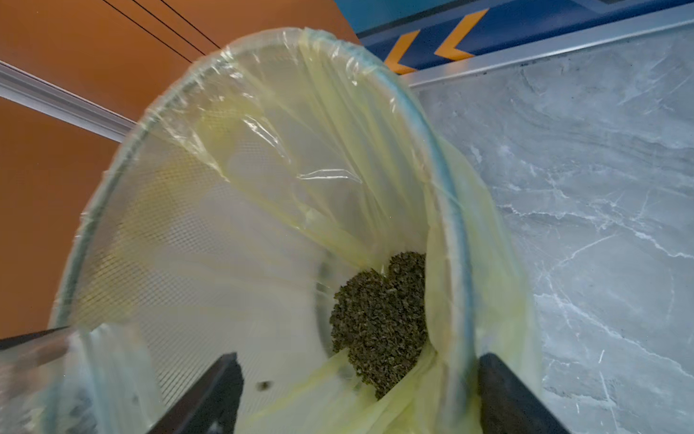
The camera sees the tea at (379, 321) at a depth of 0.326m.
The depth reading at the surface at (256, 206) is 0.288m.
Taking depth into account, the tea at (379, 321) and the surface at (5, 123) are 0.742m apart.
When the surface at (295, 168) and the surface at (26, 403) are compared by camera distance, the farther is the surface at (295, 168).
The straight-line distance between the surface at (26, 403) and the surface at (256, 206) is 0.185m.
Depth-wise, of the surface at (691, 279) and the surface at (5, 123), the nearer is the surface at (691, 279).
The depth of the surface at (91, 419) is 0.124m.
